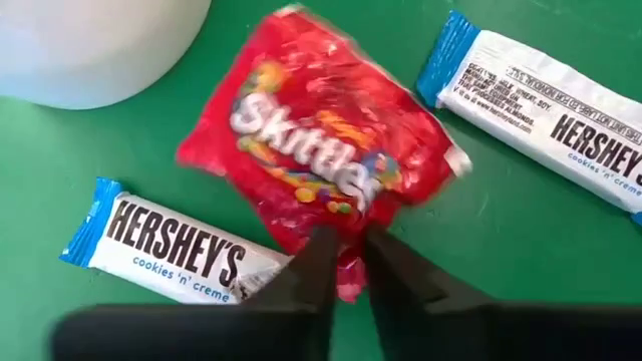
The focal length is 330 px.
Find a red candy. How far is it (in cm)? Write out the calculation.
Location: (319, 136)
Opposite edges: (229, 72), (395, 210)
Apparent size = √((395 - 229)² + (210 - 72)²) = 216 px
Actual size ≈ 7.3 cm
Depth = focal length · actual size / apparent size = 330 · 7.3 / 216 = 11.2 cm
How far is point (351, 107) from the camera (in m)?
0.106
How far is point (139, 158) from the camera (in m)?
0.127
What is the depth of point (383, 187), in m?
0.103
